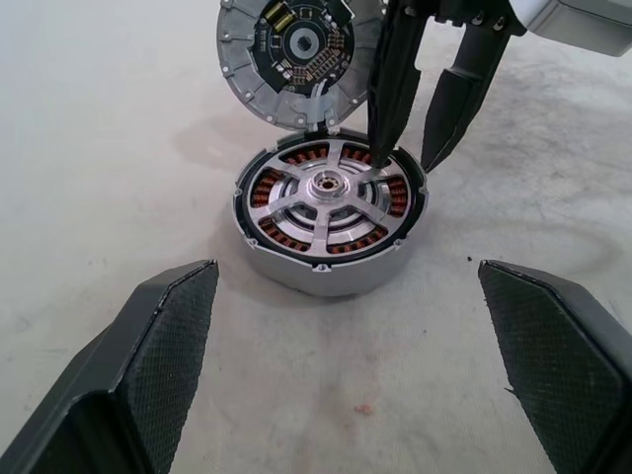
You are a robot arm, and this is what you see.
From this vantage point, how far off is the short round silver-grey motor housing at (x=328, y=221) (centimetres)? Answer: 18 centimeters
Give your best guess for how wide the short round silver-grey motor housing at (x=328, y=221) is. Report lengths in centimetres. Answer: 9 centimeters
